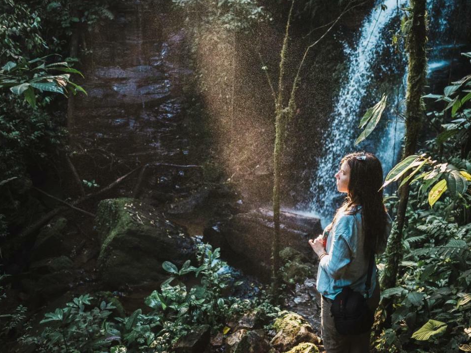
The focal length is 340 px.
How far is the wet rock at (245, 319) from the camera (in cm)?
379.7
